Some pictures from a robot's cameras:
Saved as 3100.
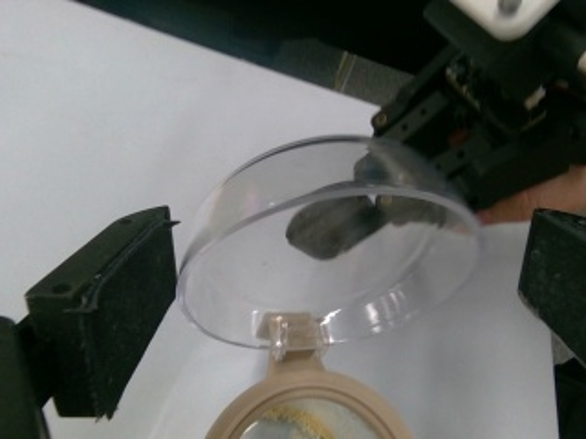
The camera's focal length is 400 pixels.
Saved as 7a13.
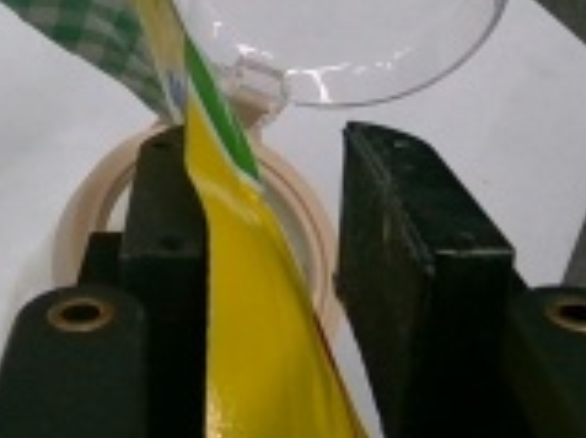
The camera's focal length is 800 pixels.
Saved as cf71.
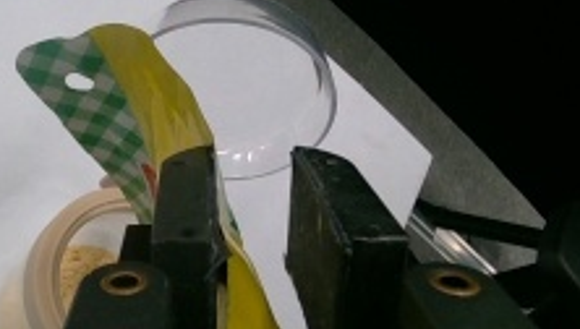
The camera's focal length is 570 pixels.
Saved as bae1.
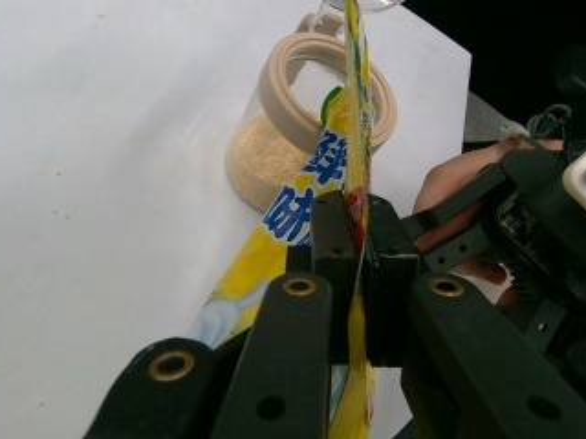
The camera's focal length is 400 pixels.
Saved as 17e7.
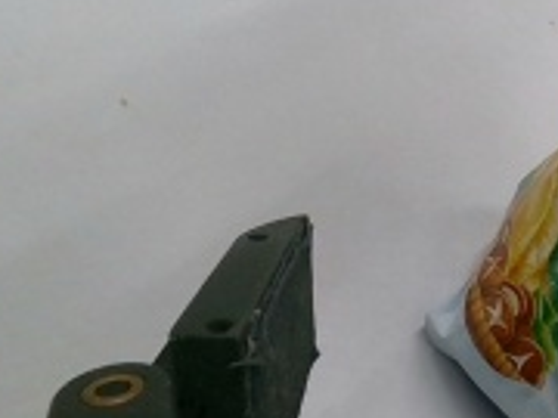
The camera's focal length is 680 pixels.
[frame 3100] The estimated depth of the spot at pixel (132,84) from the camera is 32.6 centimeters.
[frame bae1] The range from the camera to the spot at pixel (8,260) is 20.5 centimeters.
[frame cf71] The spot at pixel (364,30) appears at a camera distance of 138.4 centimeters.
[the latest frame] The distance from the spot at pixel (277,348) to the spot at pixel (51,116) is 14.7 centimeters.
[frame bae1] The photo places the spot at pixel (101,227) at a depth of 22.9 centimeters.
